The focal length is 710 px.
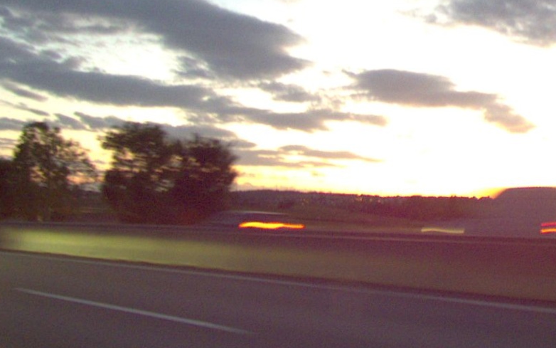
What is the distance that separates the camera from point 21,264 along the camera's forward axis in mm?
20411

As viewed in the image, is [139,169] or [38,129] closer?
[139,169]

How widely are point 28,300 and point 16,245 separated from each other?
14127mm

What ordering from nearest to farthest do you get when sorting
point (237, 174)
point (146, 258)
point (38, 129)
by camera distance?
point (146, 258) → point (237, 174) → point (38, 129)

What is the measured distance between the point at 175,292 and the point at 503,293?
553cm

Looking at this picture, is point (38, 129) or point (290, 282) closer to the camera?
point (290, 282)

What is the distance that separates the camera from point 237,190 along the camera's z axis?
195ft

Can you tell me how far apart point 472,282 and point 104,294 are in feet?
20.0

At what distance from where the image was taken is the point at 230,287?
13155mm

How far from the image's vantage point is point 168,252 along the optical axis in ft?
59.9

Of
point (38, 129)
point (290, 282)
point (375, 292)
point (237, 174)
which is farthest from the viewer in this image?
point (38, 129)

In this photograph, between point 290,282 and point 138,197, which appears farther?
point 138,197

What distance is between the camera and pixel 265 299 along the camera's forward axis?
1121 centimetres

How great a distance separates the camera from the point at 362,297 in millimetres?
11028

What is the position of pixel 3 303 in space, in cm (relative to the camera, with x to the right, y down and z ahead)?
(-413, 194, 1179)

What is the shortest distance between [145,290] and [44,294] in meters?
1.62

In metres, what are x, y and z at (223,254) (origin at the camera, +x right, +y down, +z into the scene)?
(-1.17, 1.76, 16.39)

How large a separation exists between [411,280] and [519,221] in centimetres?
1376

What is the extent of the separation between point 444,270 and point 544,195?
13.8 m

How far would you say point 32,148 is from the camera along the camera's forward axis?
258 feet

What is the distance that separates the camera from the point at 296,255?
14.5 meters

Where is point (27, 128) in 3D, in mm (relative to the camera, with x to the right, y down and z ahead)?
(-26077, -4617, 81728)

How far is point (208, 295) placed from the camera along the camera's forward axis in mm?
11829
